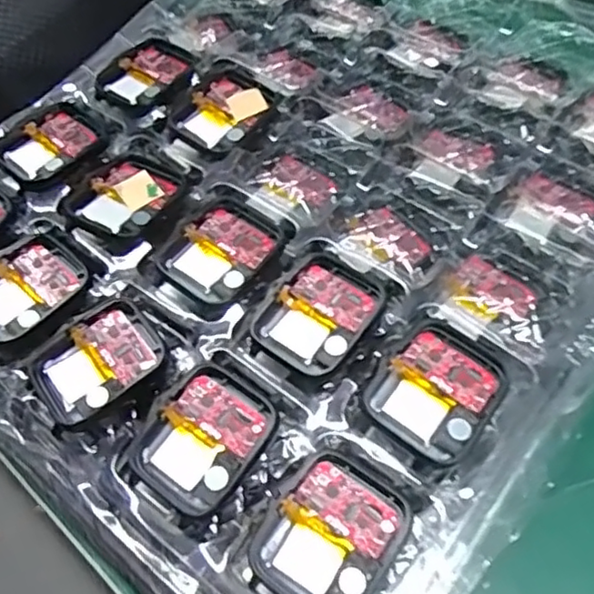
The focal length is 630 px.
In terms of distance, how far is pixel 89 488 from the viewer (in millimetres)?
214

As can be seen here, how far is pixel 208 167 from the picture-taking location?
0.873 feet

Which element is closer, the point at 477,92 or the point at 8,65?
the point at 477,92

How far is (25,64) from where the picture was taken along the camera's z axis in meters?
0.352

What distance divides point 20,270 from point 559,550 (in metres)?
0.237

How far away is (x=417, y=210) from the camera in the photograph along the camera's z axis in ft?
0.823

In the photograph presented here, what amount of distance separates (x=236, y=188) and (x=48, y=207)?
0.252 feet

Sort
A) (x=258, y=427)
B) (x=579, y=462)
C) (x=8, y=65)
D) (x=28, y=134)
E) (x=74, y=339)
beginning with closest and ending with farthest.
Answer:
(x=258, y=427), (x=74, y=339), (x=579, y=462), (x=28, y=134), (x=8, y=65)

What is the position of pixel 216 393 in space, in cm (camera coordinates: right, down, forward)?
(-2.6, 3.2, 21.1)

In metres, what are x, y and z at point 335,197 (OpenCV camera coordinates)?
(0.016, -0.041, 0.259)

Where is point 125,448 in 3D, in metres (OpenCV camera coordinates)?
(-0.056, 0.049, 0.208)

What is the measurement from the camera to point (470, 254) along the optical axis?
9.42 inches

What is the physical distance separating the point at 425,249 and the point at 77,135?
158mm

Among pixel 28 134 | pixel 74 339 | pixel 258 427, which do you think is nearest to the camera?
pixel 258 427

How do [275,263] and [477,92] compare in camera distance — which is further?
[477,92]

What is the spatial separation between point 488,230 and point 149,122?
15.6 cm

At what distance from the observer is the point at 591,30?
0.931ft

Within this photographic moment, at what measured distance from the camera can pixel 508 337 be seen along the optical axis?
0.218m

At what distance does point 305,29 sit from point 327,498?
0.755 feet

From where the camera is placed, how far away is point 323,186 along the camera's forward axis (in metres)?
0.267

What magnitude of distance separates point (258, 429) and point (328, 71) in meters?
0.175

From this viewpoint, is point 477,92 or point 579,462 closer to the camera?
point 579,462

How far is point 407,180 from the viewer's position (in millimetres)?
260
